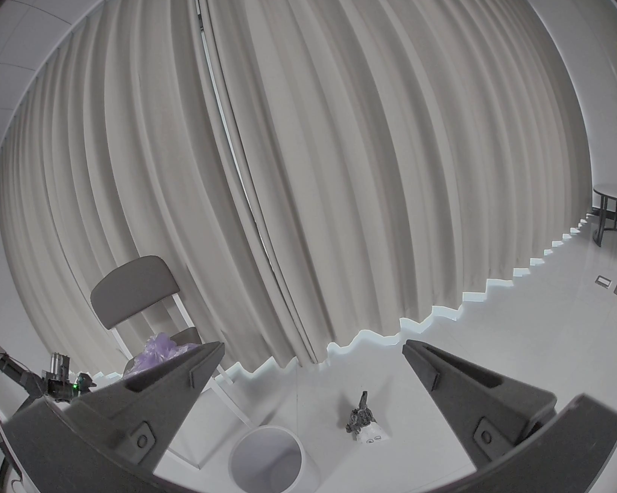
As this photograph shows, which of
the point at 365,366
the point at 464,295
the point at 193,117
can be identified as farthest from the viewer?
the point at 464,295

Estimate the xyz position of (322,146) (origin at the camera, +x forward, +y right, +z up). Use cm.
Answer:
(71.6, 5.5, 39.2)

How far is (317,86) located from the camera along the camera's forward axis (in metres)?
0.64

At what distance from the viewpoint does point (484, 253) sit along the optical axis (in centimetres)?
83.4

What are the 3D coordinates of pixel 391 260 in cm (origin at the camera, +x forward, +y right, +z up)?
(79.1, 35.6, -6.0)

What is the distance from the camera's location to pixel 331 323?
90.7cm

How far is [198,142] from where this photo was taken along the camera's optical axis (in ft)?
2.22

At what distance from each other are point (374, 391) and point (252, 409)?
0.57 meters

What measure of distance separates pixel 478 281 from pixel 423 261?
1.560 ft

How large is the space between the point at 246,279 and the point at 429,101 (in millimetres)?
1105

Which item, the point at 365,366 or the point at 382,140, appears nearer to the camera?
the point at 382,140

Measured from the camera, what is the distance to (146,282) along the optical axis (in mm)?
682

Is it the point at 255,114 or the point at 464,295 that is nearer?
the point at 255,114

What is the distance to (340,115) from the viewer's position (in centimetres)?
64.4

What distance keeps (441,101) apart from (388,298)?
948 mm

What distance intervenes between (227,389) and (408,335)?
3.364 ft

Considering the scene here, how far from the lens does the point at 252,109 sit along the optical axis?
68.2cm

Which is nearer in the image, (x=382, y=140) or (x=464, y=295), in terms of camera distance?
(x=382, y=140)

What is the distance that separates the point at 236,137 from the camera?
0.64m

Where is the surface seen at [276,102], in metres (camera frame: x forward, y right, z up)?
(0.649, -0.124, 0.558)

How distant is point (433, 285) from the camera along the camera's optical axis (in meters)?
0.89

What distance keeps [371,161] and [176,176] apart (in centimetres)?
81.5

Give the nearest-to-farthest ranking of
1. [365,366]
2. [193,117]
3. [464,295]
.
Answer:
[193,117] < [365,366] < [464,295]
